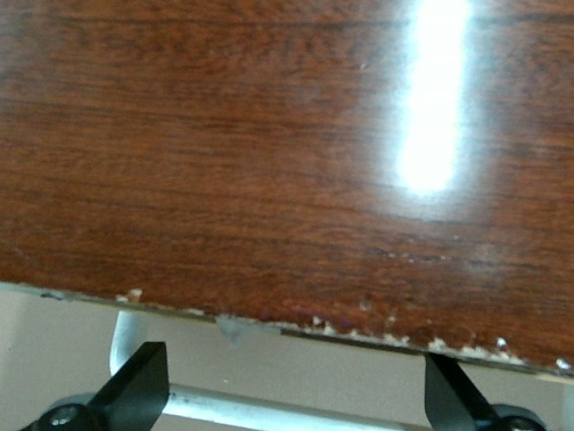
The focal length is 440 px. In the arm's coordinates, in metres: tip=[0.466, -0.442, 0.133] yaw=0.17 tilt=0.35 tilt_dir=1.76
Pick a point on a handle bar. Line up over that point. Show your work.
Handle bar: at (298, 417)
Where the gripper would land: (312, 347)
Error right in the image ≈ 0.000 m
Error up in the image ≈ -0.020 m
Image right, in the arm's axes = (cos(yaw), sin(yaw)) = (cos(0.17), sin(0.17)) = (0.986, 0.169)
Image up, in the arm's axes = (-sin(yaw), cos(yaw)) = (-0.169, 0.986)
Move = error right × image right + error up × image up = 0.000 × (0.986, 0.169) + (-0.020) × (-0.169, 0.986) = (0.003, -0.020) m
Goal = tip + move = (0.466, -0.442) + (0.003, -0.020) = (0.469, -0.462) m
Length of the move = √(0.003² + (-0.020)²) = 0.02022 m
Lined up before moving (within 0.02 m)? 0.02022 ≥ 0.02, so no
